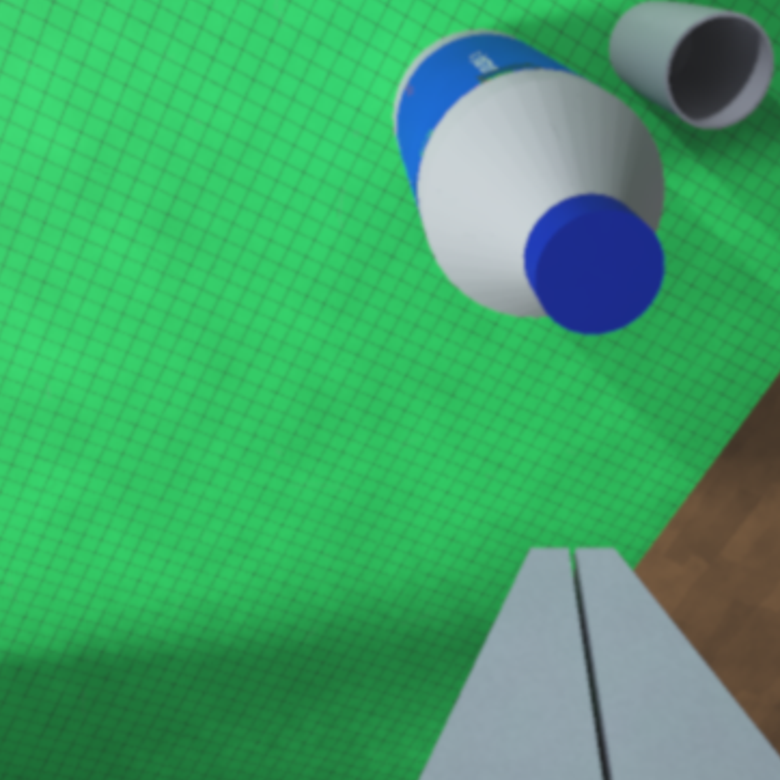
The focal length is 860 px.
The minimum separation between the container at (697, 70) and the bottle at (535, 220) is 2.2 centimetres.
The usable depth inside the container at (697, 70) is 6.6 centimetres.
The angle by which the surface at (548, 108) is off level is 58°.
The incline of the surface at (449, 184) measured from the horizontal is 58°.
